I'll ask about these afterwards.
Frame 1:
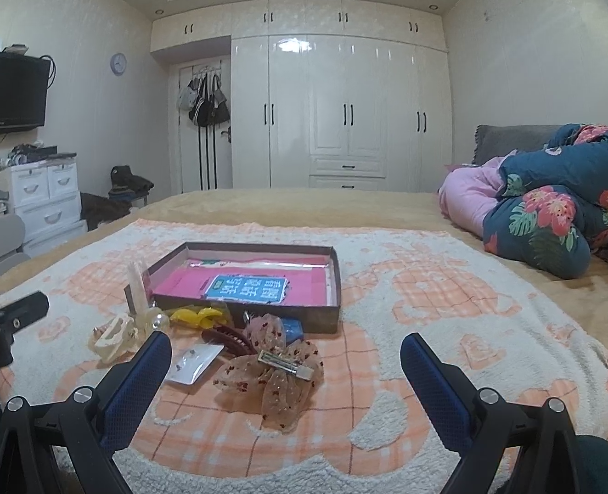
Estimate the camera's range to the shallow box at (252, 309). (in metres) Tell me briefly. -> 0.33 m, roughly.
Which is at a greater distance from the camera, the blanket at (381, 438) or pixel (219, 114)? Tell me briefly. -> Pixel (219, 114), I'd say.
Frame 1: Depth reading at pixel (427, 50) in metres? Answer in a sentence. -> Its depth is about 2.37 m.
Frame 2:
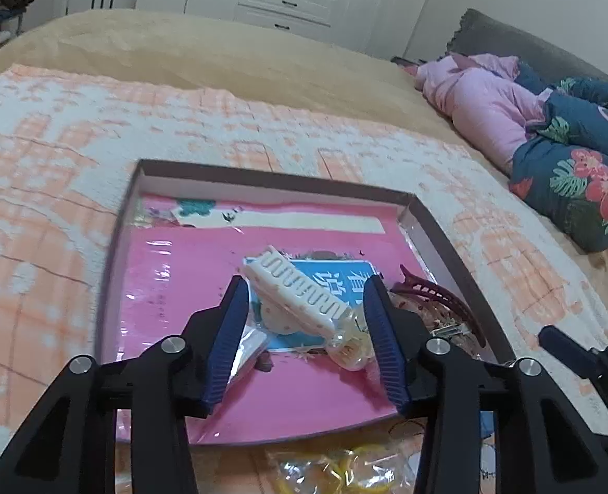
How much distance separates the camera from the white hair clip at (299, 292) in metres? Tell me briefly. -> Close to 0.21 m.
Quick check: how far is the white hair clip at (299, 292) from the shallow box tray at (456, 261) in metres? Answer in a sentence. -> I'd say 0.18 m.
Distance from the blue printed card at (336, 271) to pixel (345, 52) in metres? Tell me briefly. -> Around 1.48 m, point to point.
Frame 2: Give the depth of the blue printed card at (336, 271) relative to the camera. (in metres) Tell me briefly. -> 0.28 m, roughly.
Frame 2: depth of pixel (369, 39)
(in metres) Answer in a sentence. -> The camera is 2.35 m from pixel (369, 39).
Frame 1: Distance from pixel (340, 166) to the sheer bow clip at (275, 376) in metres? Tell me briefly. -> approx 2.79 m
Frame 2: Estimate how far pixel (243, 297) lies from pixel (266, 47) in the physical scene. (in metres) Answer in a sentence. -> That's roughly 1.07 m.
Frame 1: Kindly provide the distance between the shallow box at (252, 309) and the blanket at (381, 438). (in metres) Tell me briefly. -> Estimated: 0.21 m.
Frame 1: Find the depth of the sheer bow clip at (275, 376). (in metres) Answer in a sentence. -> It's about 0.21 m away.
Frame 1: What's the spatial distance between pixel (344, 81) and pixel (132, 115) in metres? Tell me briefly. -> Around 2.24 m.
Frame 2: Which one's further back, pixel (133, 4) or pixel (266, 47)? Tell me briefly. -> Pixel (133, 4).
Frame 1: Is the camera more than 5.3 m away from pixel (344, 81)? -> nope
